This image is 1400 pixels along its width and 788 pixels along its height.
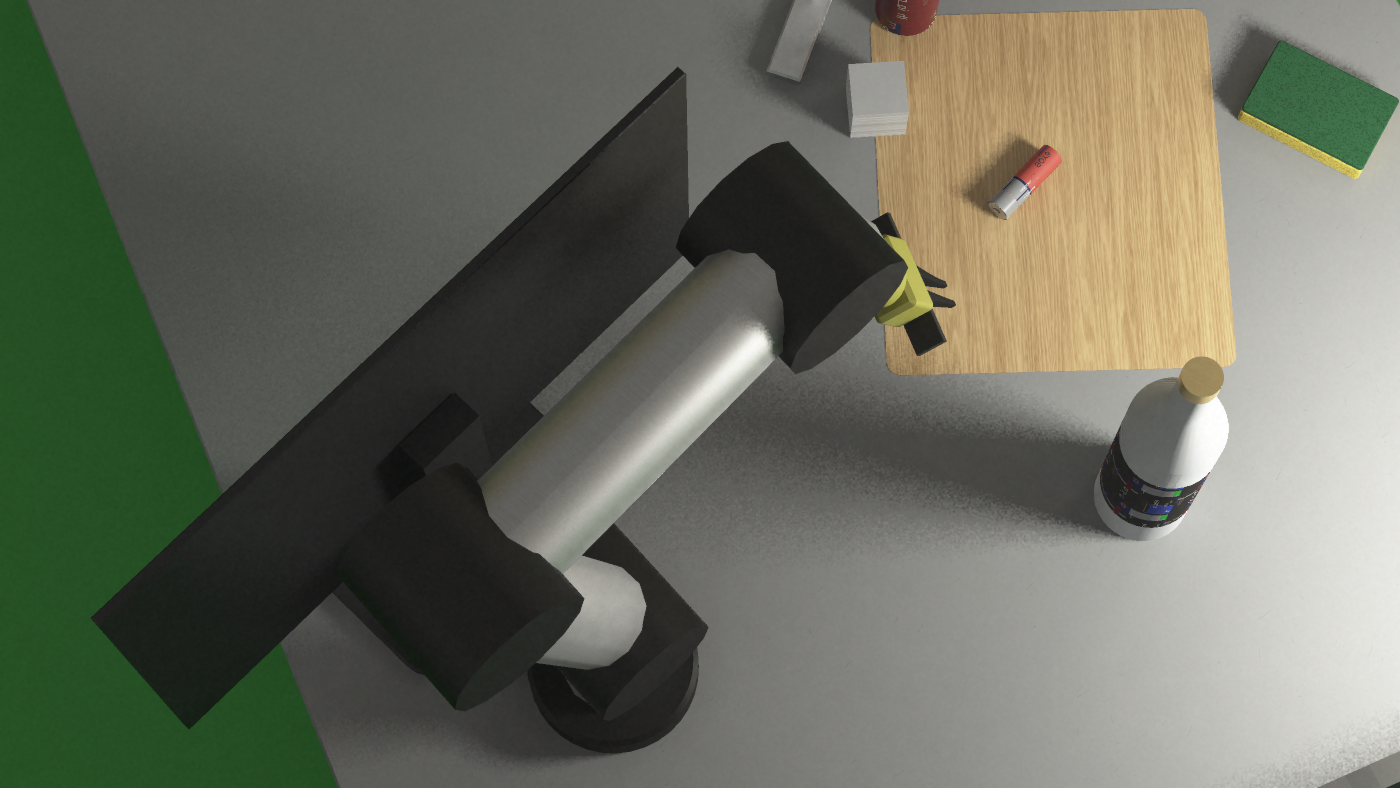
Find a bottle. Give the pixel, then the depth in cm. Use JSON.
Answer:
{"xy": [1163, 452], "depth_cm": 208.0}

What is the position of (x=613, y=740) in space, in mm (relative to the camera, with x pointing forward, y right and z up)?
(2187, -67, -267)

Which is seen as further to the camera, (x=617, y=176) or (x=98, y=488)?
(x=98, y=488)

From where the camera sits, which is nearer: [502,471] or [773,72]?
[502,471]

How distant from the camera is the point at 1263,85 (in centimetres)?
236.6

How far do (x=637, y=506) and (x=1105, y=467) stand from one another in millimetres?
374

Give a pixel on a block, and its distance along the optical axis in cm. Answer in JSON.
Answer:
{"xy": [877, 99], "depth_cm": 234.0}

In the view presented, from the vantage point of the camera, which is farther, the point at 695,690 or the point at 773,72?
the point at 773,72

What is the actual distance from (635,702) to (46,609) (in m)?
1.024

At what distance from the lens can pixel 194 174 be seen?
7.782 feet

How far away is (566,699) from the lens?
7.207ft

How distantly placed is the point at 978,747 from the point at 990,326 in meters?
0.349

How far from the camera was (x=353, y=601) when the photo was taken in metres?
2.247

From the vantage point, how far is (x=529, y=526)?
1698 mm

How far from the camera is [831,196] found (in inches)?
71.16

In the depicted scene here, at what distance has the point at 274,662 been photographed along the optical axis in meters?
2.886

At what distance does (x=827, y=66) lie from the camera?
7.876ft

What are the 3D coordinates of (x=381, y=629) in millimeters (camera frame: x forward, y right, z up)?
(2240, -251, -186)

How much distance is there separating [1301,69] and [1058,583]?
486mm
